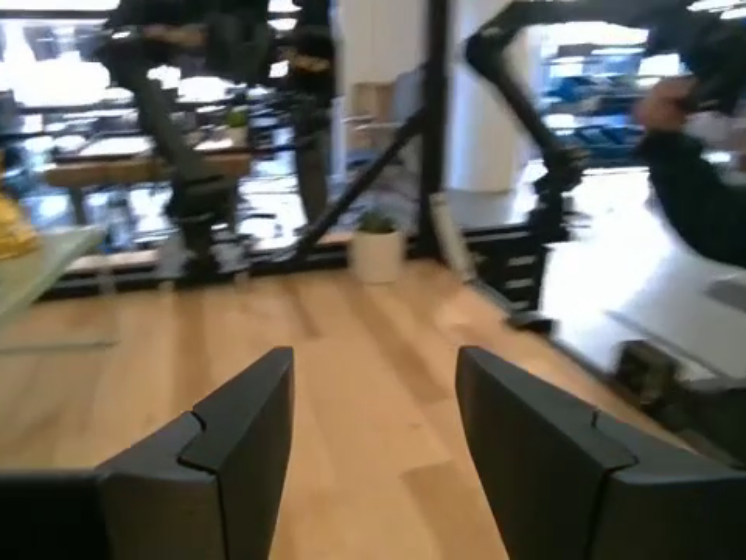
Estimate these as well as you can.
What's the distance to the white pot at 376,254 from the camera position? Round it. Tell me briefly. Somewhere near 75 cm.
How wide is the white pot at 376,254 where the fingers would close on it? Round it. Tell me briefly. Somewhere near 8 cm.
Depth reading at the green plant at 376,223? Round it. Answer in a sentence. That's 75 cm.
